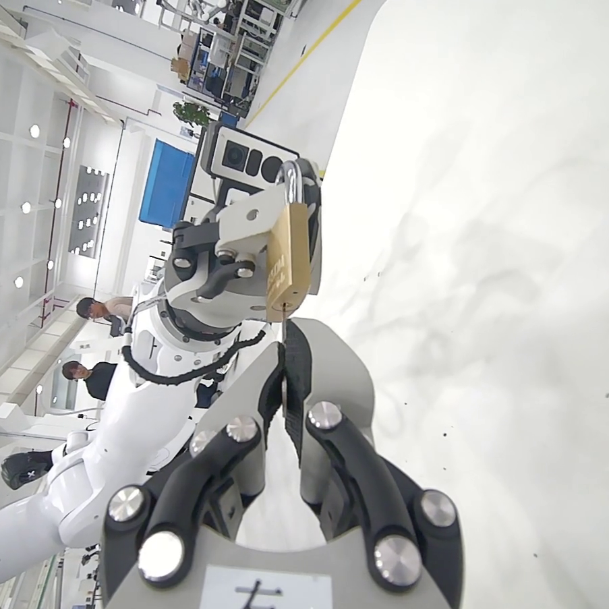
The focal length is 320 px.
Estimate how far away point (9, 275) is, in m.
4.85
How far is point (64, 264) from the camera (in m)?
5.92
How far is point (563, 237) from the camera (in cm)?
16.9
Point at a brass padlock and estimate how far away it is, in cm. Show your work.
Location: (287, 288)
Endpoints: (288, 204), (288, 314)
Apparent span = 314 - 204 = 110 px
Physical span ≈ 4.2 cm
Distance = focal length · physical span / apparent span = 320 · 4.2 / 110 = 12.2 cm
